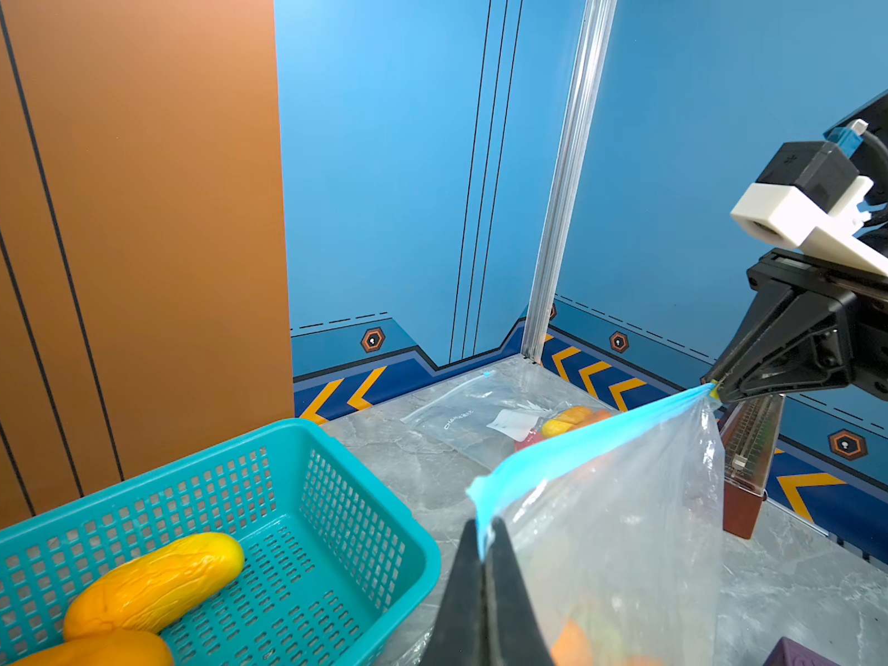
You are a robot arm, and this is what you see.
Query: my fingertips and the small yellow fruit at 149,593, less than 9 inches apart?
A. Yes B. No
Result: B.
